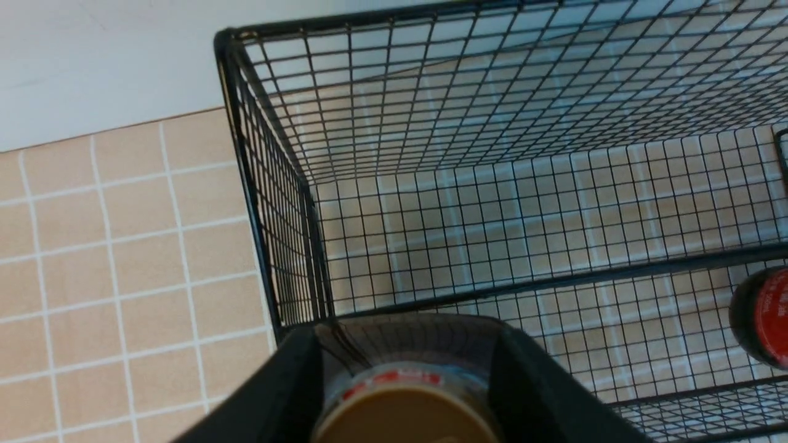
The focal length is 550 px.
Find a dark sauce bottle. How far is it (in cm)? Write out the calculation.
Location: (763, 317)
Endpoints: (758, 272), (758, 360)
Span in pixels = 360 - 272 = 88 px
Physical span: about 5.5 cm
Depth = focal length * physical span / span in pixels = 550 * 5.5 / 88 = 34.4 cm
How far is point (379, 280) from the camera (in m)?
0.398
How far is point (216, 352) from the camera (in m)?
0.388
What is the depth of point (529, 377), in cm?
9.2
